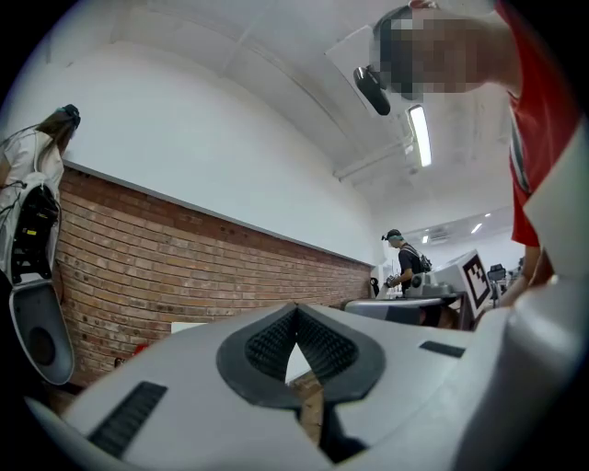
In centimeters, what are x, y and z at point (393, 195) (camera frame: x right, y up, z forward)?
(263.1, 108.2, 321.4)

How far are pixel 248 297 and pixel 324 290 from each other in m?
1.049

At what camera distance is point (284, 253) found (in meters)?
1.382

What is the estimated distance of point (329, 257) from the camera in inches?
76.38

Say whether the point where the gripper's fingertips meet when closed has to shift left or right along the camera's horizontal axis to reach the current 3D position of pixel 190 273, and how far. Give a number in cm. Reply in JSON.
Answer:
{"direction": "left", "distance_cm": 70.1}

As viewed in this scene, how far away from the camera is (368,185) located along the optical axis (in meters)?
3.028

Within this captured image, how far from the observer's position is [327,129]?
1.897 metres

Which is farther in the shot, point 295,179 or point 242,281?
point 295,179

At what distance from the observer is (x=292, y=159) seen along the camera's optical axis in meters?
1.564

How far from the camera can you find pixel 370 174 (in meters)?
2.684

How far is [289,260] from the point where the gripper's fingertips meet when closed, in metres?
1.314

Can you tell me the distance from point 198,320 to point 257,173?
123.8 centimetres

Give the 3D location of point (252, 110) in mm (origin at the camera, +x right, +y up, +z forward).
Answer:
(-499, 1455, 1256)

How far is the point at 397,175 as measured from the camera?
102.27 inches

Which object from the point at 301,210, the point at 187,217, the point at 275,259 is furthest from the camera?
the point at 301,210

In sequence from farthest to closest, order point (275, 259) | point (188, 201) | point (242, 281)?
point (275, 259) → point (242, 281) → point (188, 201)

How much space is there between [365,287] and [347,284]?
951 mm

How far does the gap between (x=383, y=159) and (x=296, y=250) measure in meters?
2.005

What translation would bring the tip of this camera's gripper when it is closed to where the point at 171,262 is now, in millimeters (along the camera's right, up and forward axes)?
(-794, -119, 592)

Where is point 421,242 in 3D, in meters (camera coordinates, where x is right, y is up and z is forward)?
(3.691, -0.200, 3.235)

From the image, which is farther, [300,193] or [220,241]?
[300,193]

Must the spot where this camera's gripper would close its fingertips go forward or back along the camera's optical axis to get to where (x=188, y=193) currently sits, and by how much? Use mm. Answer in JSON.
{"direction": "forward", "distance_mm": 623}

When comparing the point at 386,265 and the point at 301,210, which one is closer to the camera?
the point at 301,210

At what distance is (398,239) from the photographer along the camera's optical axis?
1695mm

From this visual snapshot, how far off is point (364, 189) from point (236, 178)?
3.161 m

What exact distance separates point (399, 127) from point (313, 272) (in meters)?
2.618

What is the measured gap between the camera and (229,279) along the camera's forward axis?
3.129 ft
